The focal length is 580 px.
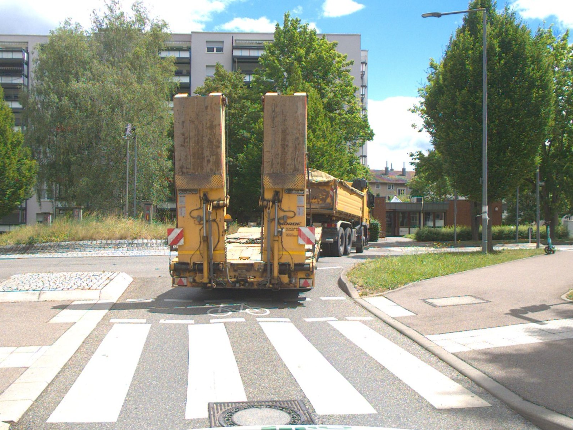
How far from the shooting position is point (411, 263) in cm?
1572

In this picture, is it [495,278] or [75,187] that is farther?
[75,187]

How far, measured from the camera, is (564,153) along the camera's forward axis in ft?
152

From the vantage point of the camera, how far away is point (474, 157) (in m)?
22.1

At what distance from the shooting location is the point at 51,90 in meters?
46.3

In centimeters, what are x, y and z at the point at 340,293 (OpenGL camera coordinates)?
(105, -145, -1132)

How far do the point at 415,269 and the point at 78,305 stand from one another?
7786 millimetres

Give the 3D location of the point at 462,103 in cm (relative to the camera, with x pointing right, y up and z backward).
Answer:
(658, 397, -2172)

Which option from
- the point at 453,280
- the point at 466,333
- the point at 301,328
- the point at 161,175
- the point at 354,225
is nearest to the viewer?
the point at 466,333

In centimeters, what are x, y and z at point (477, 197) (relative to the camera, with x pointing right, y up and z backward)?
(757, 67, -2307)

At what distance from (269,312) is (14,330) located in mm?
3678

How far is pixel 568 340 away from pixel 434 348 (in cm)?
151

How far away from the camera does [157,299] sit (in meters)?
10.4

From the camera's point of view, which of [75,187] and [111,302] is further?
[75,187]

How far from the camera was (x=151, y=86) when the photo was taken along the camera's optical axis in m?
46.3

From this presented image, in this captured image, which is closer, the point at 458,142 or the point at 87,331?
the point at 87,331

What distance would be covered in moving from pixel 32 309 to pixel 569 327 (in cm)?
771

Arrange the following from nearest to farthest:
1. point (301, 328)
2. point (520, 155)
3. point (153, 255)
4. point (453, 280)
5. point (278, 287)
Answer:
point (301, 328), point (278, 287), point (453, 280), point (153, 255), point (520, 155)

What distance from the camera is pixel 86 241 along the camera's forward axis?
21961mm

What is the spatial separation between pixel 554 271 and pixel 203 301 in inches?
348

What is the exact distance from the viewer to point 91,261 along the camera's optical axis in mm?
18540

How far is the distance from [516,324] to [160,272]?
9.83 meters

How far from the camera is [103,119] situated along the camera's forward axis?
4492cm
